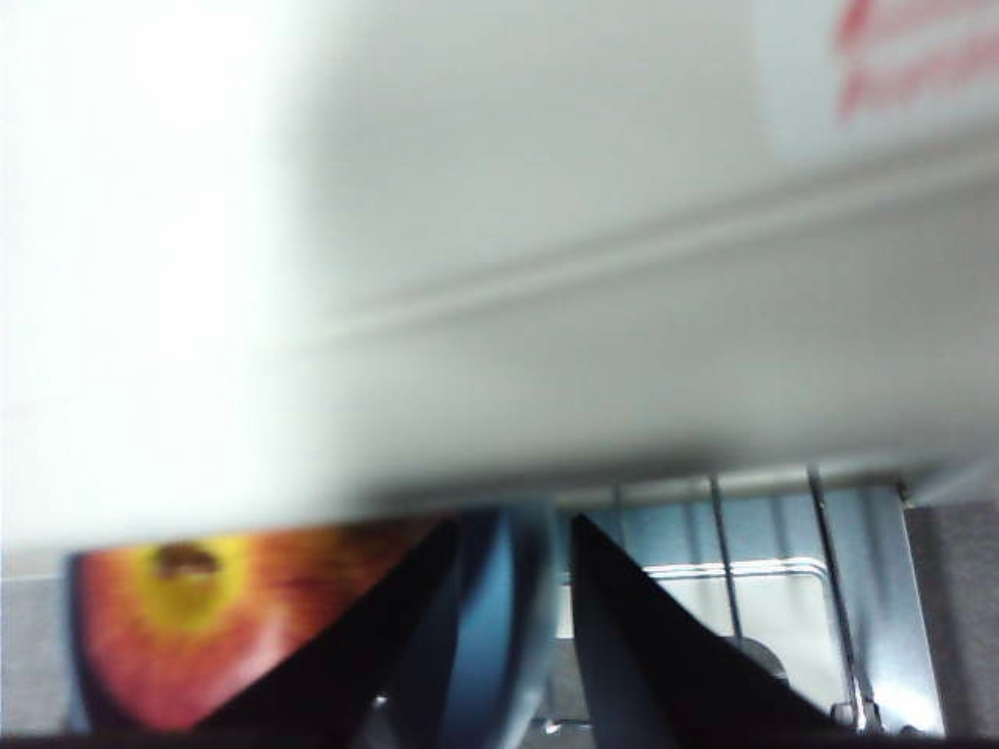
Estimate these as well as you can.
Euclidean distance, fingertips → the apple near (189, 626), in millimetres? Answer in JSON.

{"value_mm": 65}

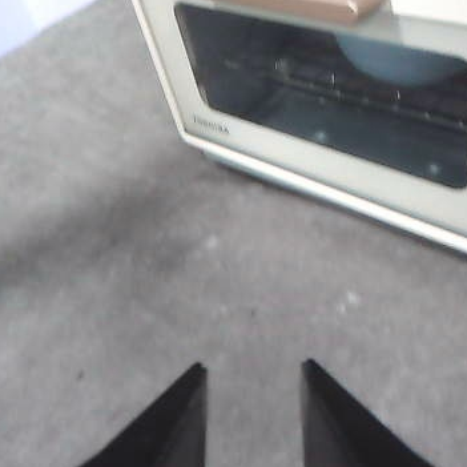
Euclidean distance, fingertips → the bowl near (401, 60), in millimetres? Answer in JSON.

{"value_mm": 248}

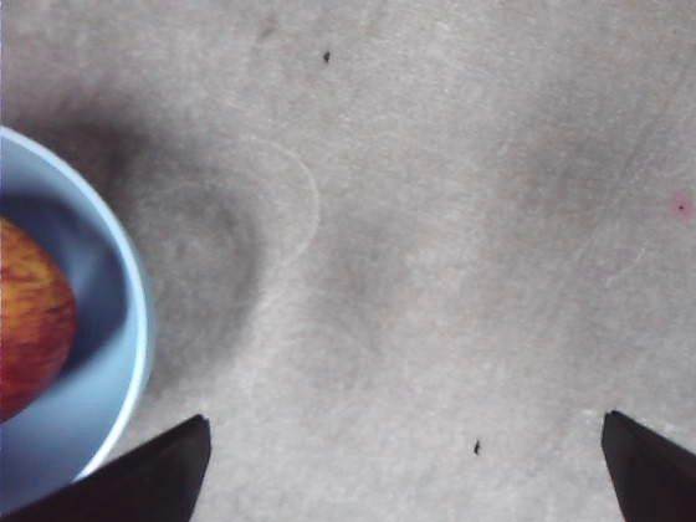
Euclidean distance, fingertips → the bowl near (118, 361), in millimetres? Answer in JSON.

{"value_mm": 125}

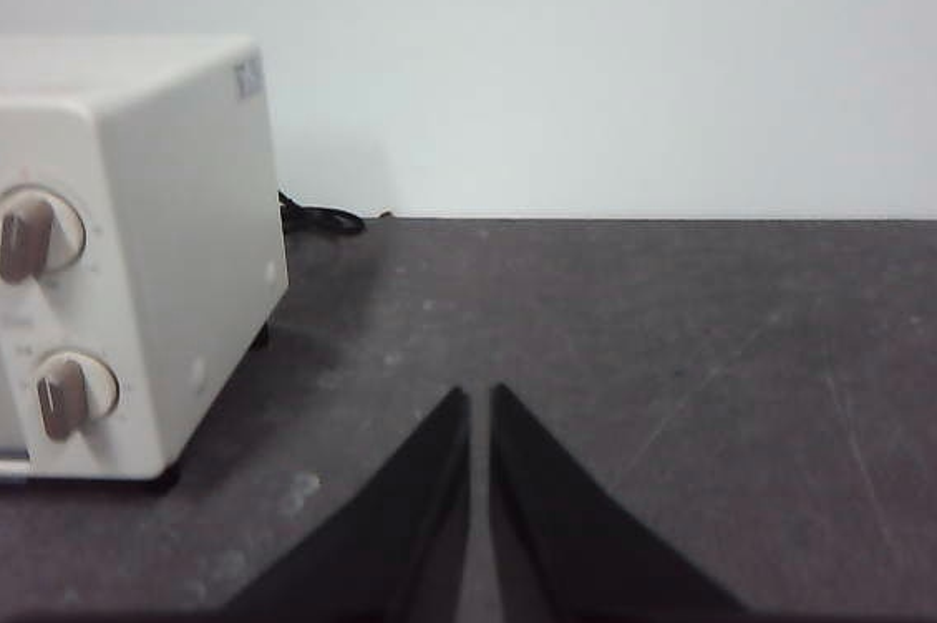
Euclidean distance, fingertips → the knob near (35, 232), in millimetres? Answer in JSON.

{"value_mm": 240}

